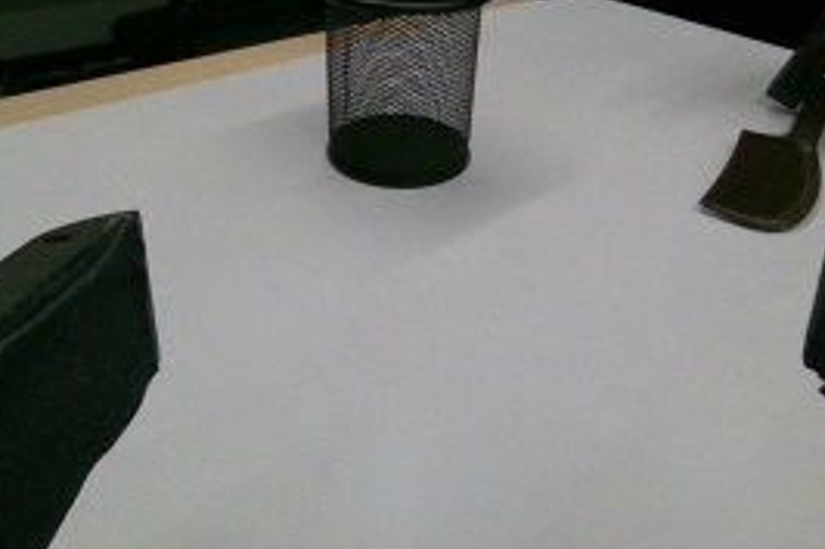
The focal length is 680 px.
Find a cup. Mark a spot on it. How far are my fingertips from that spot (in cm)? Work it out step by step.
Where the fingertips would meet: at (497, 248), depth: about 11.2 cm
Cup: at (401, 7), depth: about 30.6 cm
Ahead = object depth - fingertip depth = 30.6 - 11.2 = 19.4 cm
Right of the fingertips: about -2.6 cm
Down from the fingertips: about -10.6 cm
Total distance = sqrt(ahead^2 + right^2 + down^2) = sqrt(19.4^2 + (-2.6)^2 + (-10.6)^2) = 22.3 cm
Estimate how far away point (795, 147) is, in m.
0.415
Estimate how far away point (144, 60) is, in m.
1.198
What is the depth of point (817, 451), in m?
0.233
